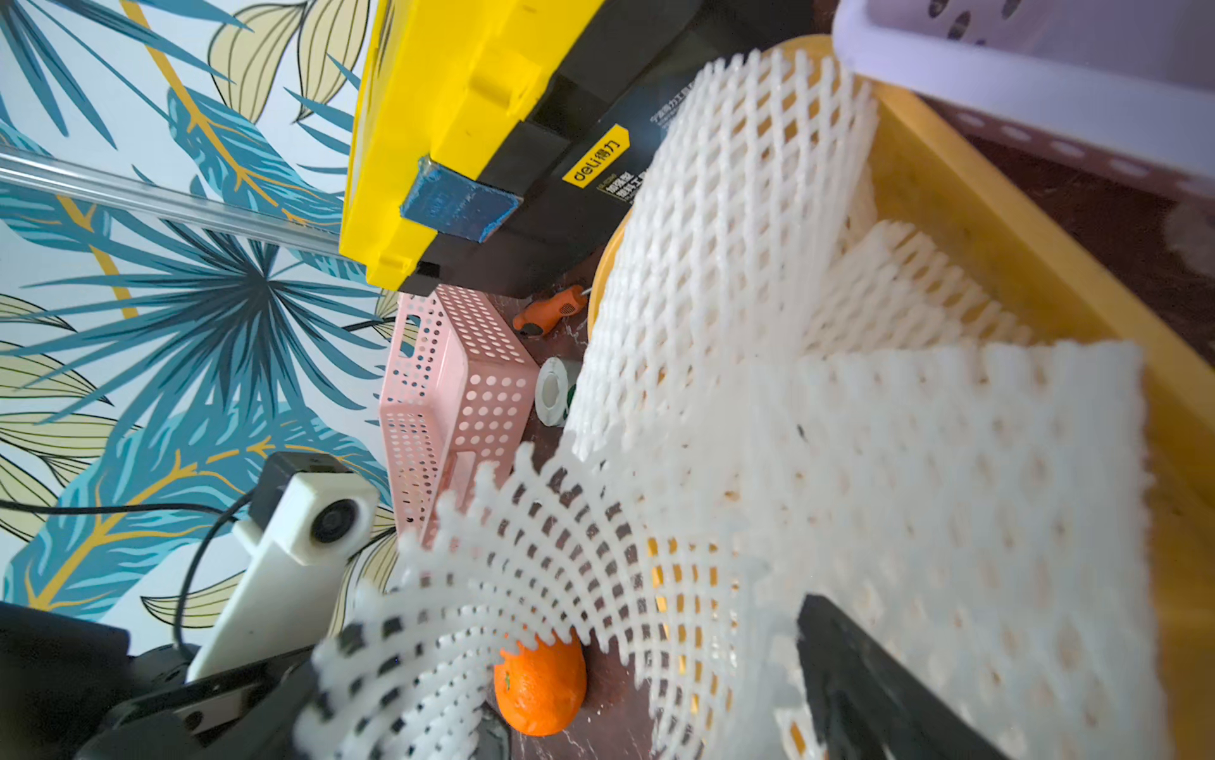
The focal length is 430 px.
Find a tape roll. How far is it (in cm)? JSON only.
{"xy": [559, 373], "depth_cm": 34.7}
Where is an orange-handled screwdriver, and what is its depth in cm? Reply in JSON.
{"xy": [542, 315], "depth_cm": 39.0}
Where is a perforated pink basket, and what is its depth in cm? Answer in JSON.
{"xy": [428, 410], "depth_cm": 70.6}
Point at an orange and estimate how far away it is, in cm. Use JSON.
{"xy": [542, 676], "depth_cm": 29.5}
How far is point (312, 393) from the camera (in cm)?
72.8
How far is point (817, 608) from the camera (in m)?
0.088
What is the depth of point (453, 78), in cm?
18.7
